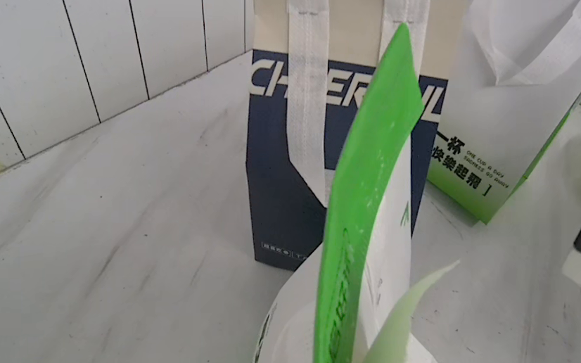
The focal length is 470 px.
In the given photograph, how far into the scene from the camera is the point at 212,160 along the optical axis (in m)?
0.46

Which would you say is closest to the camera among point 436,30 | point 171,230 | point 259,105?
point 436,30

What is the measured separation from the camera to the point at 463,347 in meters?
0.37

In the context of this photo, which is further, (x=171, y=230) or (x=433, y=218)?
(x=433, y=218)

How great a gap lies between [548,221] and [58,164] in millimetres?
466

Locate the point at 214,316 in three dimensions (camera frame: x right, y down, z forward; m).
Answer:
(-0.057, 0.099, 0.363)

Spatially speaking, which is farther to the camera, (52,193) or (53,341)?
(52,193)

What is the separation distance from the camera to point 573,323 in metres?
0.39

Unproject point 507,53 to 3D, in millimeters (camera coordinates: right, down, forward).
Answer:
(175, -94, 378)

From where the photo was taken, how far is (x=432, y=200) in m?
0.46

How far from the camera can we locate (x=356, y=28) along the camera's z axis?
0.27 m

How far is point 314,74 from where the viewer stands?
0.29 metres

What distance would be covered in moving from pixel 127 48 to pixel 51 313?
0.823 ft

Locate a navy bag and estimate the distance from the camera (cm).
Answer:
(281, 165), 31.8 cm

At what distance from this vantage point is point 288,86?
29.3 centimetres

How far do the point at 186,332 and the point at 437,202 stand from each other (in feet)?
0.85

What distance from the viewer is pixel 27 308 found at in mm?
354

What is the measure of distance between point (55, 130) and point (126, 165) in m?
0.09
